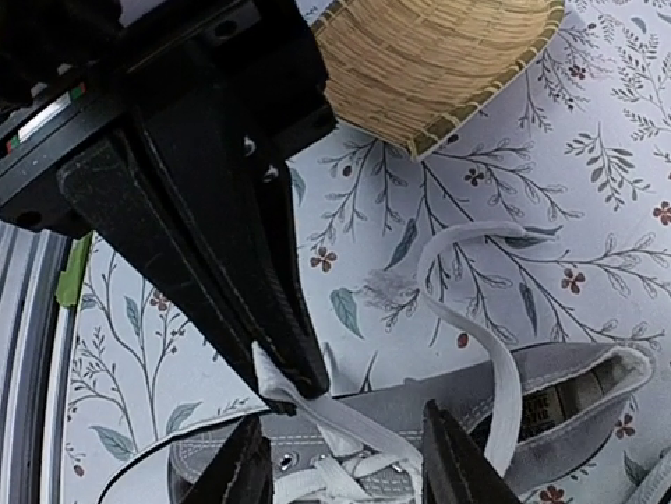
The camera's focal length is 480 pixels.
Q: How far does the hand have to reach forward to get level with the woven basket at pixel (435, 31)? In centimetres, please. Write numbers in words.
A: thirty-one centimetres
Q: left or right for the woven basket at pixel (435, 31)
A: right
